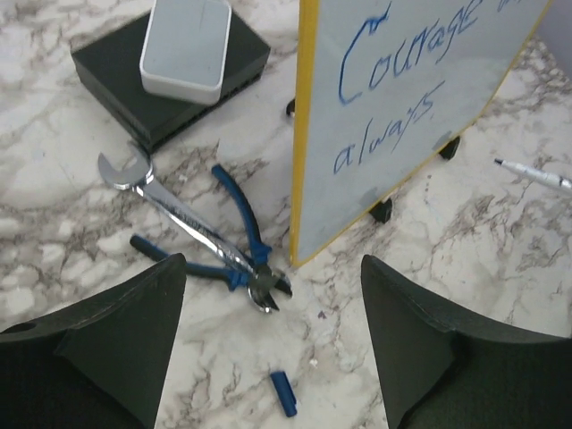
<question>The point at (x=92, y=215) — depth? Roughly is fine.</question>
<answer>32 centimeters</answer>
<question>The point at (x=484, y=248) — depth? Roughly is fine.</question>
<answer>43 centimeters</answer>
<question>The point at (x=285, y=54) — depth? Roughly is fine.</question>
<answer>43 centimeters</answer>
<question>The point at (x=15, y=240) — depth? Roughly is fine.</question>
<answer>30 centimeters</answer>
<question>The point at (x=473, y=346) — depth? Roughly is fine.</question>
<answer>6 centimeters</answer>
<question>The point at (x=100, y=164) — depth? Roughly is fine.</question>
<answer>33 centimeters</answer>
